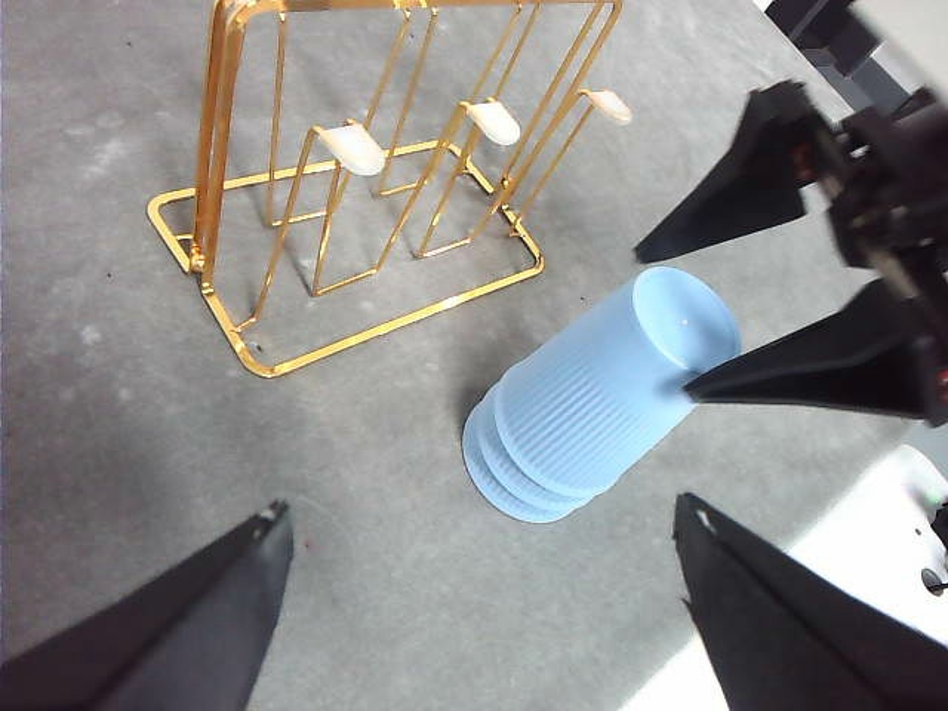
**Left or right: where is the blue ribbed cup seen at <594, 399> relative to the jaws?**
right

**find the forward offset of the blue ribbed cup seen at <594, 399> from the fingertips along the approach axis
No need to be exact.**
around 7 in

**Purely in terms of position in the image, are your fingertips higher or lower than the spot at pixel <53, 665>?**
higher

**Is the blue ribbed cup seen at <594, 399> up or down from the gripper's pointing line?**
down

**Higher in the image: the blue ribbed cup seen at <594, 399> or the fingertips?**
the blue ribbed cup seen at <594, 399>

